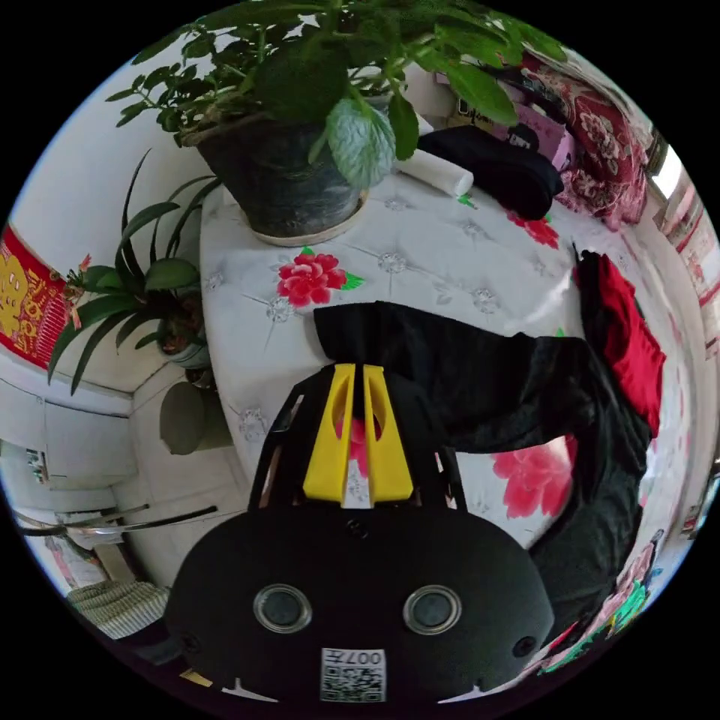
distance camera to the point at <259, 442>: 197 millimeters
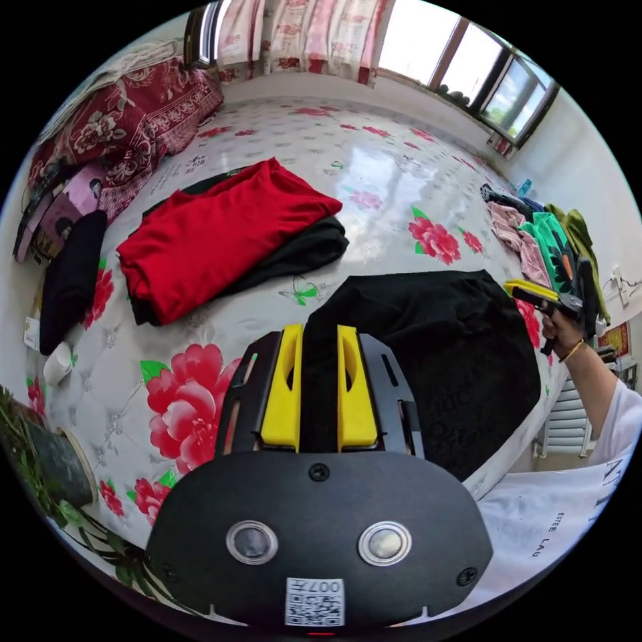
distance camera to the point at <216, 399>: 215 millimeters
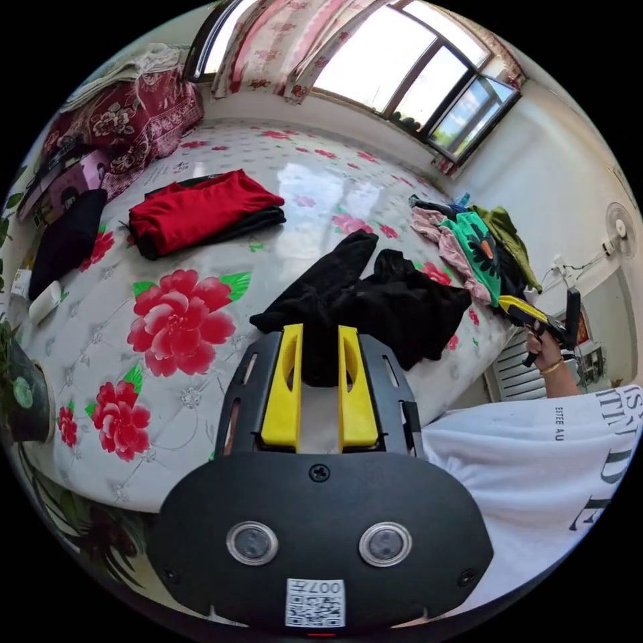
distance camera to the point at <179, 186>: 348 millimeters
